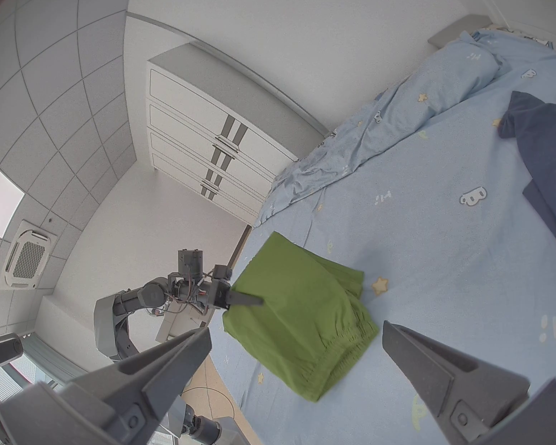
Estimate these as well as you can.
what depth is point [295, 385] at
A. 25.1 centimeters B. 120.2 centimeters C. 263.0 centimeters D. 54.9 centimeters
A. 25.1 centimeters

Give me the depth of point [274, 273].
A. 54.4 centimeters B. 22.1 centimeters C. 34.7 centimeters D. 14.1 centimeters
C. 34.7 centimeters

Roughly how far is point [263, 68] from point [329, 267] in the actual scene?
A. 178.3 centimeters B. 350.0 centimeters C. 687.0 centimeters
A. 178.3 centimeters

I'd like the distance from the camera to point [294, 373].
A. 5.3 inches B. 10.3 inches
B. 10.3 inches

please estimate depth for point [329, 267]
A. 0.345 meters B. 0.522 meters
A. 0.345 meters

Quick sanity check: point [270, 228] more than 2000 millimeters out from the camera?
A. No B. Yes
A. No

